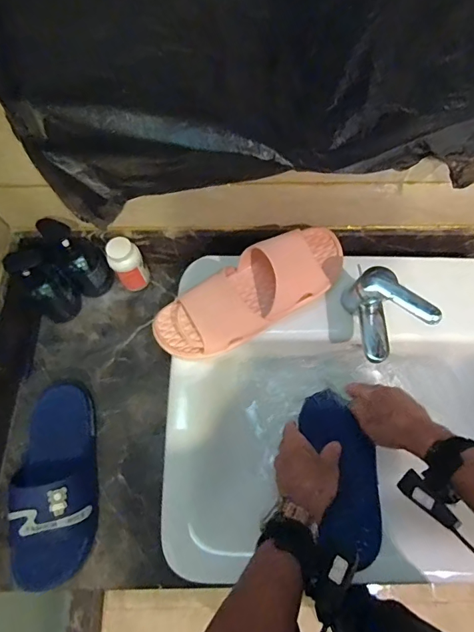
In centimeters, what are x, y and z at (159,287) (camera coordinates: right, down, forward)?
(-13.9, -5.3, 78.3)

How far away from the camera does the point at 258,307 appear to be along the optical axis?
615 mm

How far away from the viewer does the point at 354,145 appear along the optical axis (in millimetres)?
431

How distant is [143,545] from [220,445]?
0.179 meters

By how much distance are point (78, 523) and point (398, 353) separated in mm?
542

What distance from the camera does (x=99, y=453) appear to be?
67.8cm

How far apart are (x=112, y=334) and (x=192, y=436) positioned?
9.57 inches

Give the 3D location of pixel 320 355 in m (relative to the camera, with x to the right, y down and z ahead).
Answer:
(0.139, 0.065, 0.711)

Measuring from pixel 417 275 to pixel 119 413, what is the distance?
529 mm

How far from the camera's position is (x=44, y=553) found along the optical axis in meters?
0.598

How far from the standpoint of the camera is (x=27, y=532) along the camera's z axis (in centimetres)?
58.8

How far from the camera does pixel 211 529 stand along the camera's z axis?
57.6cm

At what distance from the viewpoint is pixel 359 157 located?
0.446 metres

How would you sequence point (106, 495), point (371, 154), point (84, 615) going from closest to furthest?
point (371, 154) < point (106, 495) < point (84, 615)

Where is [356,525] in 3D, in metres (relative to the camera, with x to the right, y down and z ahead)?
(0.146, 0.253, 0.528)

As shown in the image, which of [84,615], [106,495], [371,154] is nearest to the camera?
[371,154]

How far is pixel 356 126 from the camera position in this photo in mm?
402

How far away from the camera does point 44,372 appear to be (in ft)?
2.394

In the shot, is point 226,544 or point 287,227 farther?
point 287,227

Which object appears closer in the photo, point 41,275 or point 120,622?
point 41,275

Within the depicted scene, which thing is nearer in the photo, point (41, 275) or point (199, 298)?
point (199, 298)

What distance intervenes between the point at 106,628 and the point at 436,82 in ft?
4.617
